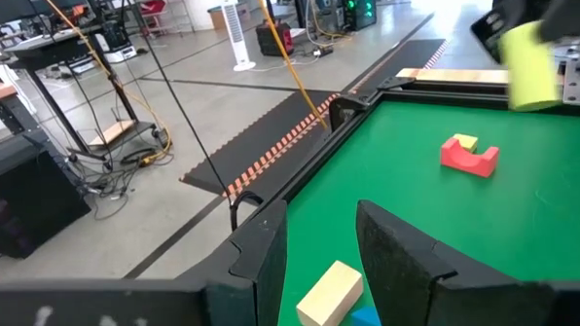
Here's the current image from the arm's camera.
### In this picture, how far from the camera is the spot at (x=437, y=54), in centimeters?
around 295.8 centimeters

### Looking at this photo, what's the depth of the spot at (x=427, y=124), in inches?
around 20.4 inches

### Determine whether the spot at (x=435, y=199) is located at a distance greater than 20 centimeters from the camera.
yes

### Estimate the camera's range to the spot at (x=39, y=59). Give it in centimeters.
around 214.4 centimeters

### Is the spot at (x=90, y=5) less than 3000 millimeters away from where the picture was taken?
yes

